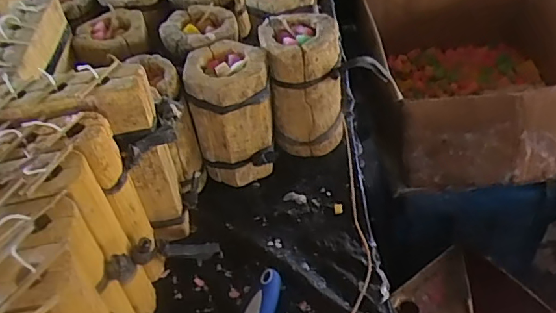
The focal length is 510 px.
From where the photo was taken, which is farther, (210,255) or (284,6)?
(284,6)

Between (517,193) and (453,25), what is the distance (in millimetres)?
383

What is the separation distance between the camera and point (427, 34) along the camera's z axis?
1.099m

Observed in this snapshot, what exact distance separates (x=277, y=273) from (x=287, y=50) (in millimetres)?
239

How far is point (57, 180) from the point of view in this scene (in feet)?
1.207

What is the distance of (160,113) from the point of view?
0.493m

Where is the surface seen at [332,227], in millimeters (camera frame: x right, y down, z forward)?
(62, 81, 577)

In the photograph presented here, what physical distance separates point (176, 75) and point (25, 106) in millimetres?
159

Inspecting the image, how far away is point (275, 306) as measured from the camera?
0.501 metres

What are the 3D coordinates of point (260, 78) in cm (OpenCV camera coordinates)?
(-1.8, -8.4, 54.3)

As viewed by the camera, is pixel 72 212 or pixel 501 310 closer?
pixel 72 212

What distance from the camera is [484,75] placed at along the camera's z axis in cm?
107.3

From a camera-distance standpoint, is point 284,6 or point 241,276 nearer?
point 241,276

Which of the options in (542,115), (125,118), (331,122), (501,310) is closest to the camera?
(125,118)

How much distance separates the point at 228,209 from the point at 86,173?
0.241 m

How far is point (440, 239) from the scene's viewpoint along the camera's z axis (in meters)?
1.017

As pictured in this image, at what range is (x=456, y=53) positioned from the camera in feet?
3.659

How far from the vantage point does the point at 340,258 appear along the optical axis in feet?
1.797

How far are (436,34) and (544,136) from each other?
406 millimetres

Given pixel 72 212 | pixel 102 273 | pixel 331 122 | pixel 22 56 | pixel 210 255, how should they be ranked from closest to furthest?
pixel 72 212 < pixel 102 273 < pixel 22 56 < pixel 210 255 < pixel 331 122

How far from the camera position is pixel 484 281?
0.979 metres

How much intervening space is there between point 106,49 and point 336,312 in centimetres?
39.9

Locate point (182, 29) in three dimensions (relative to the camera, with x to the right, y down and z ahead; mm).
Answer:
(-114, -153, 610)
